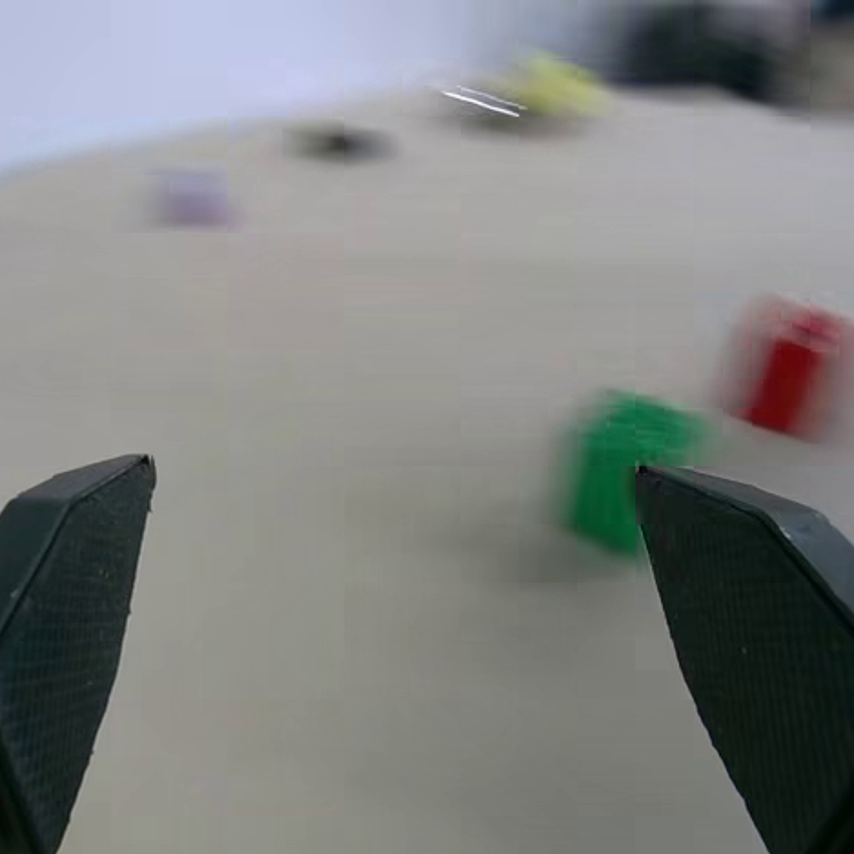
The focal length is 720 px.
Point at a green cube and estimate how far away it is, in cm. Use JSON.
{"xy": [632, 432], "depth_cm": 22.5}
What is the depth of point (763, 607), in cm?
7.2
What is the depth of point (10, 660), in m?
0.060
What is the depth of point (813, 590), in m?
0.066
